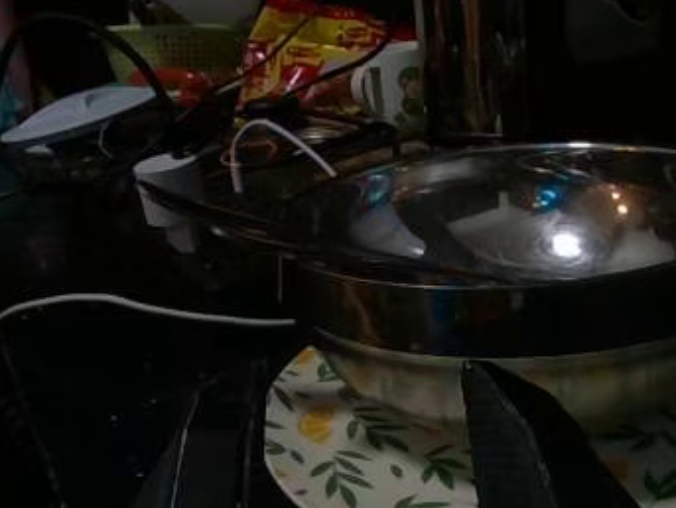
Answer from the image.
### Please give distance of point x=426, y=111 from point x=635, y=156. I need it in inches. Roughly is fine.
Roughly 11 in.

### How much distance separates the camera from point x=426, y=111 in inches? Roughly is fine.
Roughly 22 in.

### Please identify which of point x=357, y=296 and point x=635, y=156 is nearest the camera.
Point x=357, y=296.

